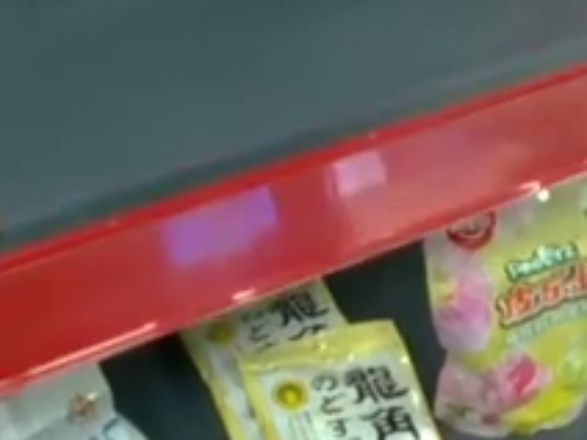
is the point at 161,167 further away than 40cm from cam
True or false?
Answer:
False
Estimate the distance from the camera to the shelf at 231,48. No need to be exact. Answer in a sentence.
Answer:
The distance from the camera to the shelf at 231,48 is 32cm.
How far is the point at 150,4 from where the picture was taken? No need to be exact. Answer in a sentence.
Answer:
From the viewpoint of this photo, the point at 150,4 is 35cm away.
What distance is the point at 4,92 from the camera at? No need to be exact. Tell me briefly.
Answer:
The camera depth at the point at 4,92 is 31cm.
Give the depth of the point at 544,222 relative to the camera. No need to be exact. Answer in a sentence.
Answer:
The z-distance from the camera to the point at 544,222 is 60cm.
